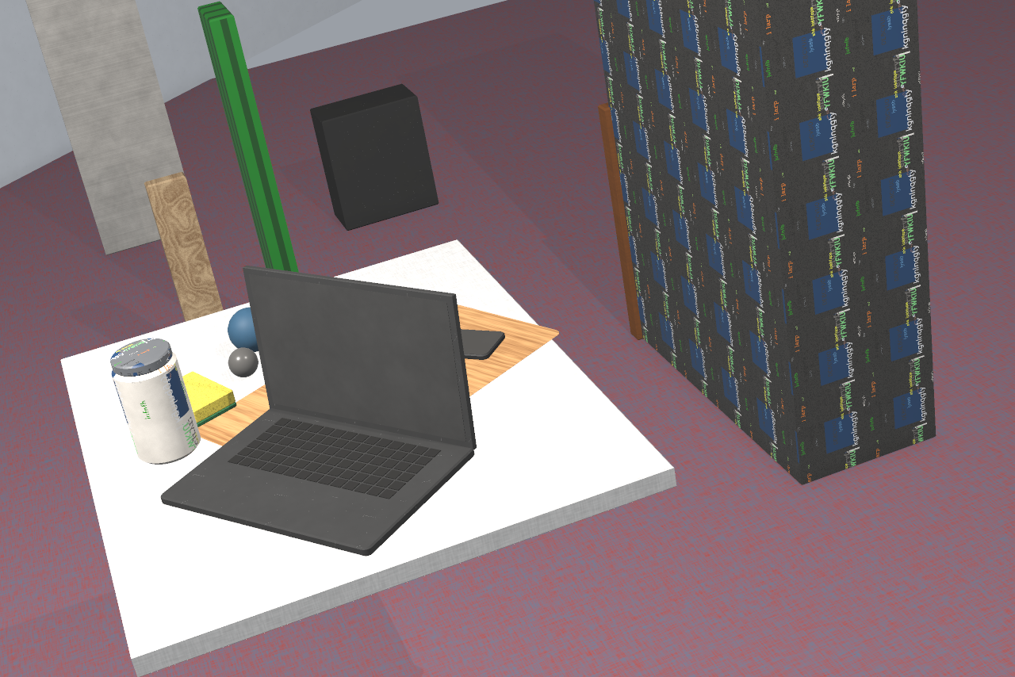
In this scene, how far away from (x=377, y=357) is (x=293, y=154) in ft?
11.846

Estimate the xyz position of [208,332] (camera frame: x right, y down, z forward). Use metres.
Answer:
(-0.460, -0.009, 2.373)

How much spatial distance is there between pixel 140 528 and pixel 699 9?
1555 millimetres

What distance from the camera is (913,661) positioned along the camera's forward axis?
2638 mm

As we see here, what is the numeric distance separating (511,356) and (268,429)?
13.78 inches

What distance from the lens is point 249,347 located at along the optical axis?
7.408 ft

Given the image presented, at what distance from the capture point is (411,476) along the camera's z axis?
188.5cm

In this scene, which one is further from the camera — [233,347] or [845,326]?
[845,326]

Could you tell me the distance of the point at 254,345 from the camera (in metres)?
2.256

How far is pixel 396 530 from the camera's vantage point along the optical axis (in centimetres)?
180.5

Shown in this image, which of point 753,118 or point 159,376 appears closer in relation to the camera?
point 159,376

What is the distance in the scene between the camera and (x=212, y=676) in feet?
9.577

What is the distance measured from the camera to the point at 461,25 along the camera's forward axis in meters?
6.524

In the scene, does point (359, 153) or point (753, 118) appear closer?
point (753, 118)

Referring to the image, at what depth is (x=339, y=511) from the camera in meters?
1.842

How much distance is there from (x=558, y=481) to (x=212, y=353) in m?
0.700

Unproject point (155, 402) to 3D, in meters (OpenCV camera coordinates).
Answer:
(-0.453, 0.082, 1.989)

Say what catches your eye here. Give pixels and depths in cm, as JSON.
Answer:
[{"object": "ball", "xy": [243, 362], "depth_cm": 219.3}]
